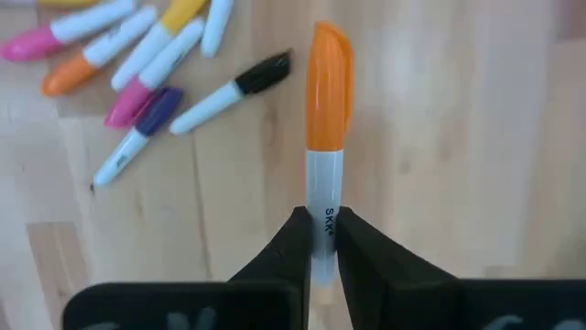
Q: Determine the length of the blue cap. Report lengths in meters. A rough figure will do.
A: 0.03 m.
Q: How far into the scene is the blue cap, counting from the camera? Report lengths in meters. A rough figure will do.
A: 0.18 m.
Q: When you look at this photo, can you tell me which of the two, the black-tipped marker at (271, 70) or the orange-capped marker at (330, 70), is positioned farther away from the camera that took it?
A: The black-tipped marker.
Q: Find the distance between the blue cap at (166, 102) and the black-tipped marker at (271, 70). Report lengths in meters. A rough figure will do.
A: 0.07 m.
